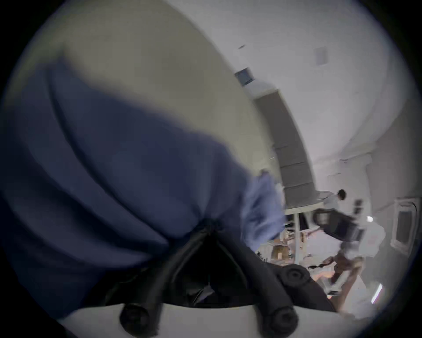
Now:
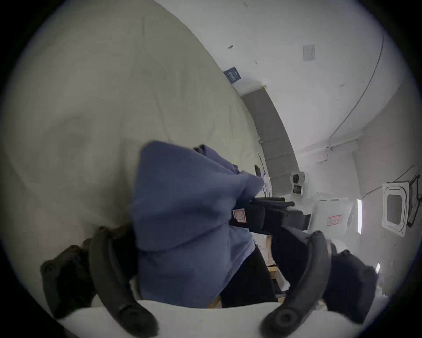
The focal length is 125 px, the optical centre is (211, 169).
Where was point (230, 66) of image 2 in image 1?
[243, 67]
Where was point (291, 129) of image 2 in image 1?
[306, 138]
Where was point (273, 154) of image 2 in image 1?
[288, 162]
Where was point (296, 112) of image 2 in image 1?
[311, 120]
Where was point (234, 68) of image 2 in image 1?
[247, 68]
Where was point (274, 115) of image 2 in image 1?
[289, 120]
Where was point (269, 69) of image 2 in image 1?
[284, 72]
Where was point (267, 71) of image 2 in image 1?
[281, 74]
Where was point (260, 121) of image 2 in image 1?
[274, 126]
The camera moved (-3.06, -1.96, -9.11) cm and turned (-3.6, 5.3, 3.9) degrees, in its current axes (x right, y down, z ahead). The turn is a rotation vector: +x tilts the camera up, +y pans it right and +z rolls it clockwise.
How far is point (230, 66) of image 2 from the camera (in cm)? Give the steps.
Same point in image 1: (243, 67)
Lens distortion: too large to triangulate
Depth ~ 90.9 cm
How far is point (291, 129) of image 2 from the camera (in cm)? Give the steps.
Same point in image 1: (306, 138)
Lens distortion: too large to triangulate
Depth ~ 222.4 cm
